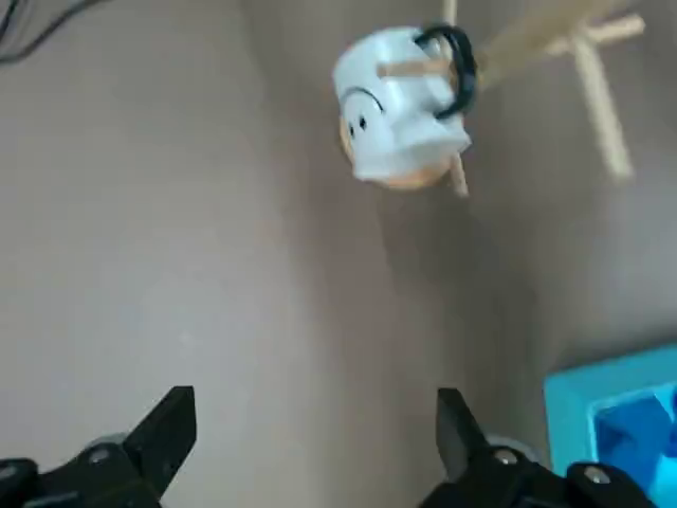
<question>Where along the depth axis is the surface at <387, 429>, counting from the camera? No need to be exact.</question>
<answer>0.55 metres.</answer>
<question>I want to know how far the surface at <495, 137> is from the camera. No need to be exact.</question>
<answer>0.52 metres.</answer>
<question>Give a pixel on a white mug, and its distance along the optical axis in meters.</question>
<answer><397, 106>, 0.29 metres</answer>
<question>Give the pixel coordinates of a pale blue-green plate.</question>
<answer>I don't see any pale blue-green plate in this image.</answer>
